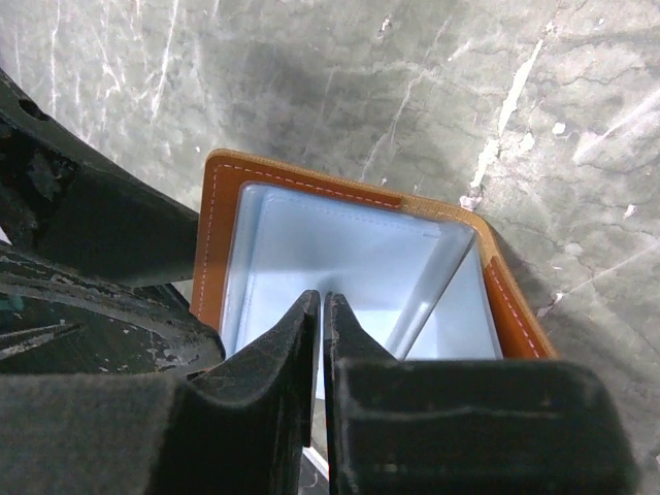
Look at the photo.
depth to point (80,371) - 12 cm
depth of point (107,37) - 28 cm
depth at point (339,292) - 15 cm
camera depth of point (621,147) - 11 cm
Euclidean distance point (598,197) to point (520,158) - 2 cm
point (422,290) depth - 15 cm
